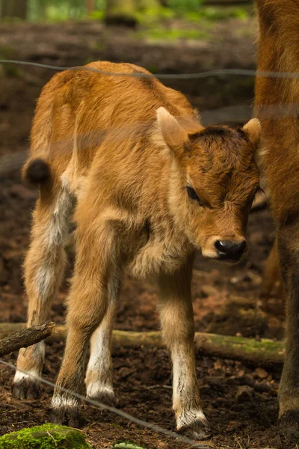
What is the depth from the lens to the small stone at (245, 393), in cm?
1357.0
